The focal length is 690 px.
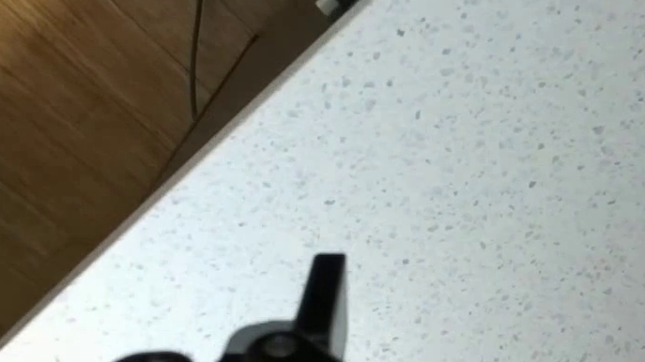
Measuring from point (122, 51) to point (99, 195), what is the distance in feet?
0.917

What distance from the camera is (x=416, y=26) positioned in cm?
30.2

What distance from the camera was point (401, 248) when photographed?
1.132ft

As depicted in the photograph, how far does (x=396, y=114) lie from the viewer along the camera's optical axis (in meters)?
0.318

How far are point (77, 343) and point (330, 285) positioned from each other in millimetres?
276

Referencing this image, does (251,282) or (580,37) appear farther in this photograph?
(251,282)

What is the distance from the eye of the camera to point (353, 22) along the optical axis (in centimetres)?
30.3

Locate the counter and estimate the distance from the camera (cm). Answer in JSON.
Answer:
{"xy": [545, 101], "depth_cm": 31.3}

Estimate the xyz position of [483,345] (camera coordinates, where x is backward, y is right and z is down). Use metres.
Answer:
(-0.367, 0.088, 0.090)

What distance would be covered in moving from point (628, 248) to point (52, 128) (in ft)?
3.725

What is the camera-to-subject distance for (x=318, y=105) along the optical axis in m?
0.318

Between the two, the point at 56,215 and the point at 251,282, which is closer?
the point at 251,282

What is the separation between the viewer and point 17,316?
4.730 feet

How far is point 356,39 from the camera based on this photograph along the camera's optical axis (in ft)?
1.003

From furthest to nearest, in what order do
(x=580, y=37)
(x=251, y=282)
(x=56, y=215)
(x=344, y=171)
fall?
1. (x=56, y=215)
2. (x=251, y=282)
3. (x=344, y=171)
4. (x=580, y=37)

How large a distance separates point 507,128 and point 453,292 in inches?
3.66

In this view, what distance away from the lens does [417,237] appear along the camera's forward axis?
1.122 ft

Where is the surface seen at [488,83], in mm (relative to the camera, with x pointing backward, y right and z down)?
(-311, 76, -45)
